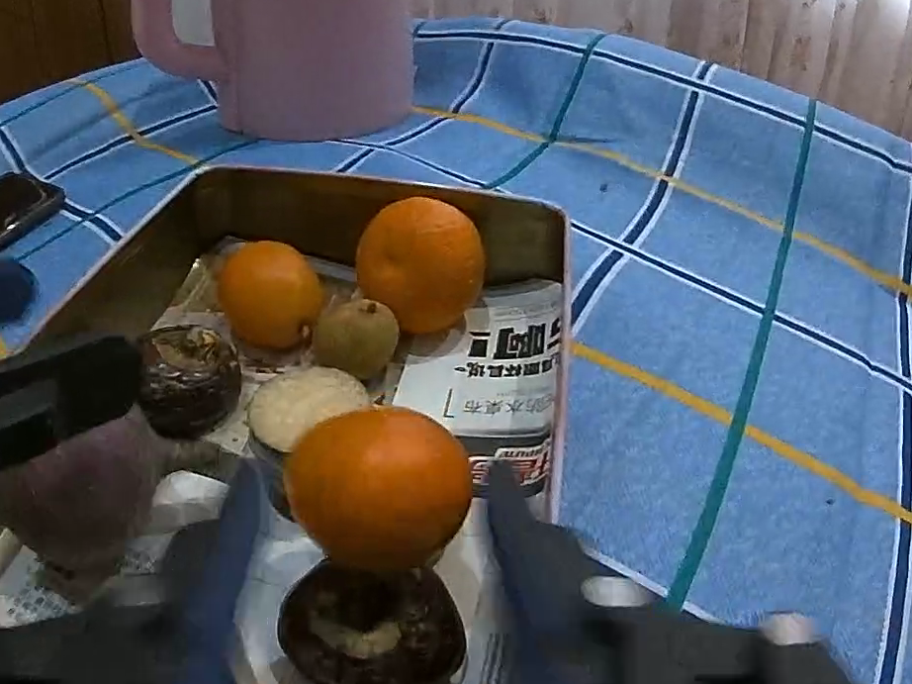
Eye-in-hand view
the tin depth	22.6 cm
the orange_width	3.6 cm
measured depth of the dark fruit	11.5 cm
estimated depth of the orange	10.4 cm
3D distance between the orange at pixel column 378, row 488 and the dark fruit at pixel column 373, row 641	4.0 cm
